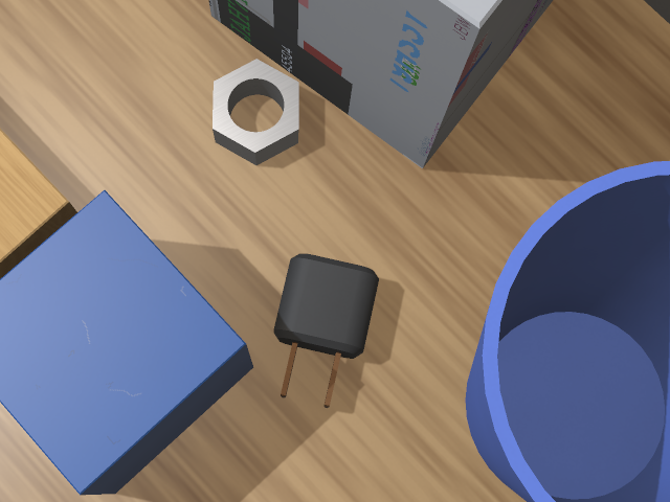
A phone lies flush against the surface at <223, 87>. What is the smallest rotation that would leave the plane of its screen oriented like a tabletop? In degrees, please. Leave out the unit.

0

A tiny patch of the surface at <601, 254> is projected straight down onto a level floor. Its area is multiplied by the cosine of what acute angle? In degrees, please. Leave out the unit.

83

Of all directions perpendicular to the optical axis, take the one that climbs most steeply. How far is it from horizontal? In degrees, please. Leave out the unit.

13

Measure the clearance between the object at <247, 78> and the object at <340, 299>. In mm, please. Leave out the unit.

33

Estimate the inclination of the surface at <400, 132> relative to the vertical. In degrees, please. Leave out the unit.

0

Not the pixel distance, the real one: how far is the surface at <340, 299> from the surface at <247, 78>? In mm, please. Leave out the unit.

73

